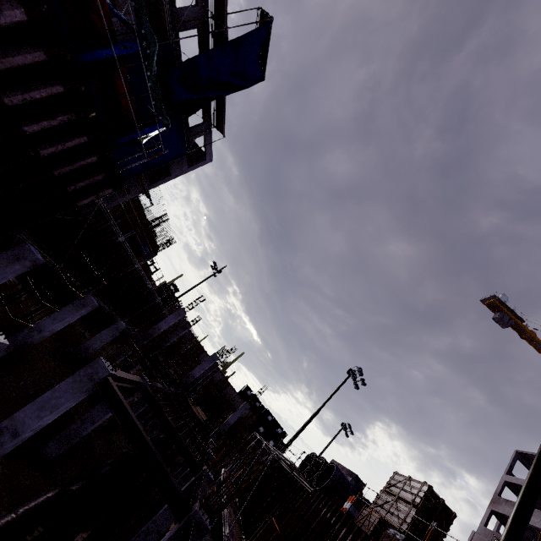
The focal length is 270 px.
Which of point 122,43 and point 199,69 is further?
point 199,69

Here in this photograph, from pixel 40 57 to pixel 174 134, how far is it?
18154mm

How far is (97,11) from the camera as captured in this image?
16.0 feet

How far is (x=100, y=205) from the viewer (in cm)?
1669

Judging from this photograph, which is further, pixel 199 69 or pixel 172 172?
pixel 172 172

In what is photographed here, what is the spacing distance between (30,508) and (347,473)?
818 inches

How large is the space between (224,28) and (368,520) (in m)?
26.7

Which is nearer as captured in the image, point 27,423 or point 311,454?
point 27,423

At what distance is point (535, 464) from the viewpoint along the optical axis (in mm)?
7328

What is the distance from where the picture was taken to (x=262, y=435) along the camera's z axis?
4891cm

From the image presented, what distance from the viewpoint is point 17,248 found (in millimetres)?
9234

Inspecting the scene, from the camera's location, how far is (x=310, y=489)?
13445 mm

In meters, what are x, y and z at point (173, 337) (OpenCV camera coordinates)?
(-9.96, 6.91, 27.83)

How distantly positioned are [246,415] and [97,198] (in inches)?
2030

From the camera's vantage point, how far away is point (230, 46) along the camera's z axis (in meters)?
18.0

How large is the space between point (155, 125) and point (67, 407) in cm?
832

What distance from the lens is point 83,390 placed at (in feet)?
25.6

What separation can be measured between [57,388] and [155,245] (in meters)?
26.9

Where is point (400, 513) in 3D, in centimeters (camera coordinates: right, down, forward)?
(461, 863, 960)

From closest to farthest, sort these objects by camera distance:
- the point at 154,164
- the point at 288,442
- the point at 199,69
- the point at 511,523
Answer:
the point at 511,523 → the point at 199,69 → the point at 154,164 → the point at 288,442

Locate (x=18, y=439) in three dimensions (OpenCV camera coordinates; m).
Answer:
(-6.70, 4.48, 7.19)

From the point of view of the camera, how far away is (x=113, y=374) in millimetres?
8398

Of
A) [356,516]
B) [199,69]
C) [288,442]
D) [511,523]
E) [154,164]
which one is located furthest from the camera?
[288,442]
